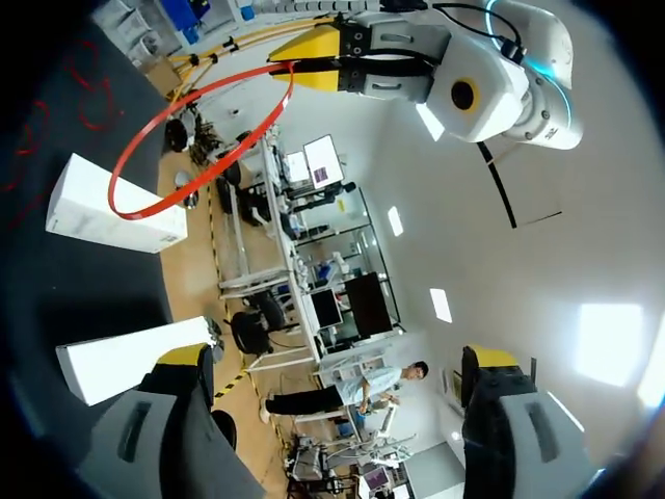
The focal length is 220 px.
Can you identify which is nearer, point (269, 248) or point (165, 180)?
point (165, 180)

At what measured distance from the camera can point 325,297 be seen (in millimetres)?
2085

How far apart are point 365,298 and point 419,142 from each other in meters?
2.20

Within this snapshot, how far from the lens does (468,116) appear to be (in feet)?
0.36

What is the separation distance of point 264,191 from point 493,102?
3291 millimetres

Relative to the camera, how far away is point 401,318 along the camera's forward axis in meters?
5.76

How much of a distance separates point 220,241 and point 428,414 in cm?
559.6

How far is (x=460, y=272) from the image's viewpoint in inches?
101.09

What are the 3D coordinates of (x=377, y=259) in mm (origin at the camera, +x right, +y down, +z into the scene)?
(1067, 144, 5847)

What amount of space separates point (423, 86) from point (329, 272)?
10.659 ft

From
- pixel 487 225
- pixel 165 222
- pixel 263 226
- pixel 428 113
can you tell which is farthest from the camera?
pixel 263 226

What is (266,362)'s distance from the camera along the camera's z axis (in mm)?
2257

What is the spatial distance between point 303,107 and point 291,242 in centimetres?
197.3

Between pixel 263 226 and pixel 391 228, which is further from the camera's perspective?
pixel 391 228

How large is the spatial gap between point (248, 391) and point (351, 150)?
4366mm

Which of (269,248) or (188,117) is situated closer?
(188,117)

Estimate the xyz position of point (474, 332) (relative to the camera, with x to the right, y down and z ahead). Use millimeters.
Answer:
(1847, 1059, 2421)

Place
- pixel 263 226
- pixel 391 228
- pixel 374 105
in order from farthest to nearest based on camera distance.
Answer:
pixel 391 228, pixel 263 226, pixel 374 105

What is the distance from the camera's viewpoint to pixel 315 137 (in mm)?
3355

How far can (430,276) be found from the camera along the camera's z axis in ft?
11.85

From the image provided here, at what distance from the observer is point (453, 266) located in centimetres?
273.2

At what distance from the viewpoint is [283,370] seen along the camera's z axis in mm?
2641

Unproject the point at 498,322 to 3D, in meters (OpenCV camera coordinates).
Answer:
(1.776, 0.762, 1.867)
